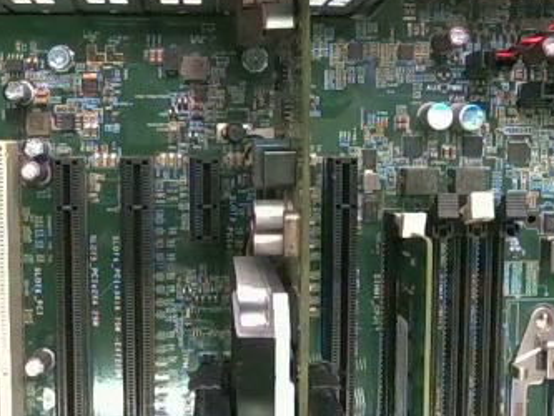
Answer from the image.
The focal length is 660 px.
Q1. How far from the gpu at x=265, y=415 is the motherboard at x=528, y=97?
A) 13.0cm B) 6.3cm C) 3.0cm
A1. A) 13.0cm

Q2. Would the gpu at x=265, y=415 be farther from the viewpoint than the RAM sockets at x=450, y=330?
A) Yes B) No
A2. B) No

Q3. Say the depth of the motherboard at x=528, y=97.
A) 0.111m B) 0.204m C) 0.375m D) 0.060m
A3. B) 0.204m

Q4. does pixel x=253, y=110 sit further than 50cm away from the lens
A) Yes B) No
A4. B) No

